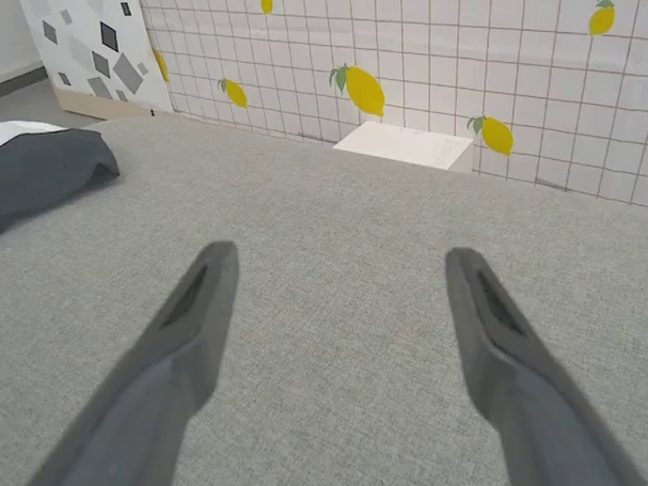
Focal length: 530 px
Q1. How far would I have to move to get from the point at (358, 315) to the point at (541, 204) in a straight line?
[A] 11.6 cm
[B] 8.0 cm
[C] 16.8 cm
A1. [C] 16.8 cm

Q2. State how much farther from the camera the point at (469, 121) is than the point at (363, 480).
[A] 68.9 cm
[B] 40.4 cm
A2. [A] 68.9 cm

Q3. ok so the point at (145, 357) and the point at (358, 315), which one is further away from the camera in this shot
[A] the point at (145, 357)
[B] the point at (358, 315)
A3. [B] the point at (358, 315)

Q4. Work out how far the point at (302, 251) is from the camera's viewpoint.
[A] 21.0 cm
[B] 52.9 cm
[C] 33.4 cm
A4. [C] 33.4 cm

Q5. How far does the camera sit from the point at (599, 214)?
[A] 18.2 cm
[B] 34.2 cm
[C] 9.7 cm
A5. [B] 34.2 cm

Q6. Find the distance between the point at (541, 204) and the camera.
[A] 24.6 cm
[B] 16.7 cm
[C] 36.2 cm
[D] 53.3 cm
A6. [C] 36.2 cm

